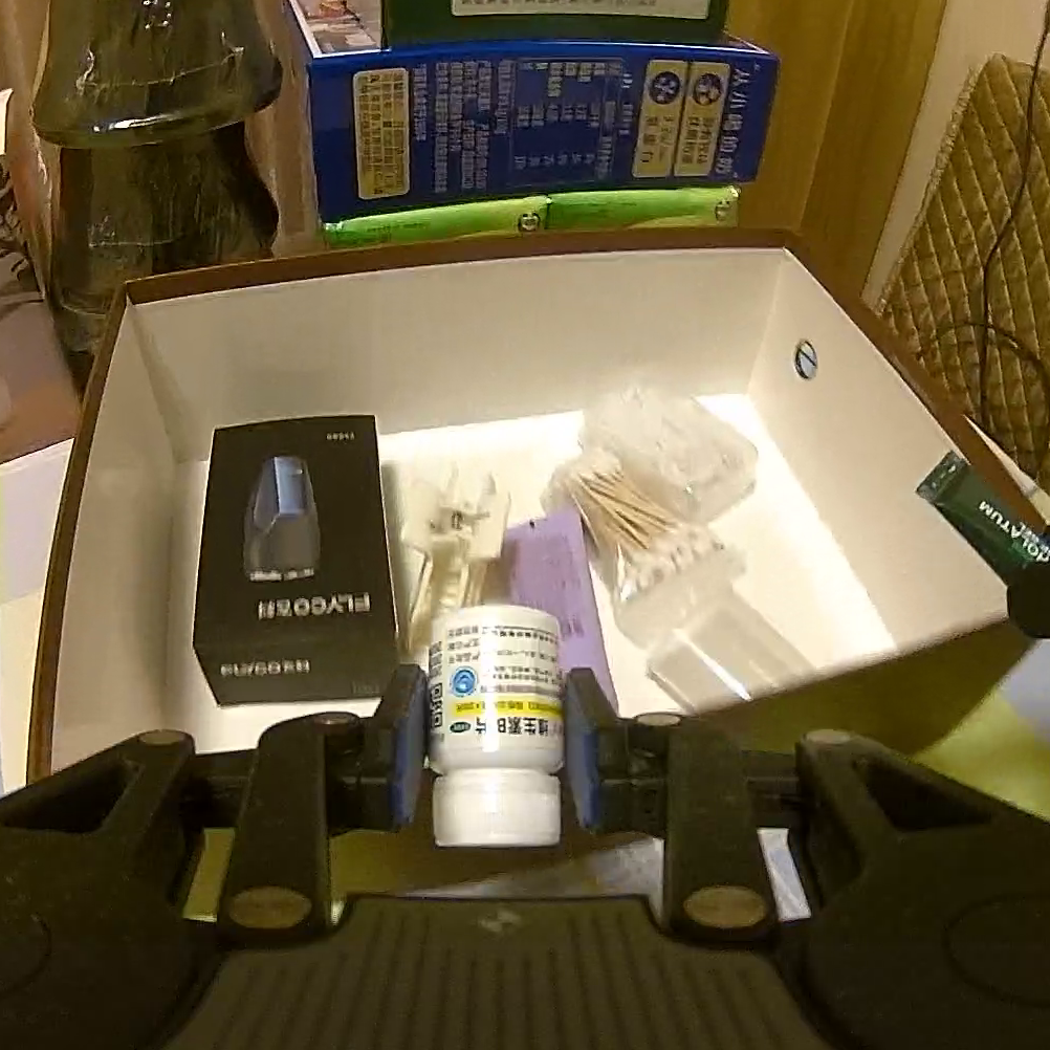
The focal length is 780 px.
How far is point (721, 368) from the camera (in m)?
0.443
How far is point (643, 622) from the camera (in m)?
0.346
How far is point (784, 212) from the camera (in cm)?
83.9
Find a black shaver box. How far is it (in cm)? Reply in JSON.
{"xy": [296, 572], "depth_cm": 30.3}
